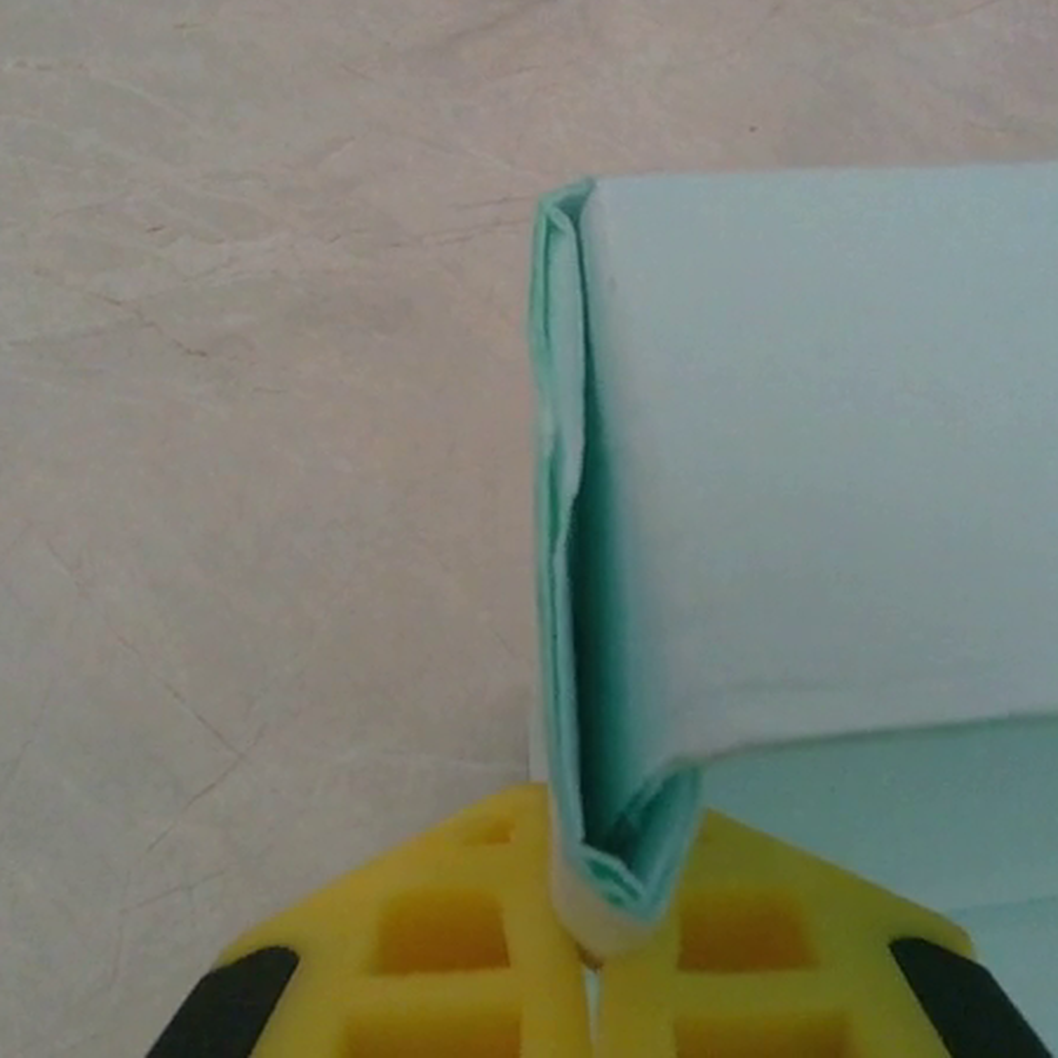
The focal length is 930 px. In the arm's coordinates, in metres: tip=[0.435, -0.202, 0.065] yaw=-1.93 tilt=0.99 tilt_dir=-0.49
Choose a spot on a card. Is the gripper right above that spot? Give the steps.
Card: at (619, 847)
Going straight down, the gripper lands at: (528, 900)
Offset right in the image ≈ -0.005 m (as if seen from straight overhead; perspective puts the point's pixel right of the landing spot)
Offset up in the image ≈ -0.005 m (as if seen from straight overhead; perspective puts the point's pixel above the landing spot)
Image right, in the arm's axes = (cos(yaw), sin(yaw)) = (cos(-1.93), sin(-1.93)) = (-0.352, -0.936)
Image up, in the arm's axes = (-sin(yaw), cos(yaw)) = (0.936, -0.352)
Move = offset right * image right + offset up * image up = -0.005 * (-0.352, -0.936) + (-0.005) * (0.936, -0.352) = (-0.003, 0.006) m
New position = tip + move = (0.435, -0.202) + (-0.003, 0.006) = (0.432, -0.196) m
Length of the move = sqrt((-0.003)^2 + 0.006^2) = 0.007 m
Lined up (within 0.02 m)? 0.007 < 0.02, so yes
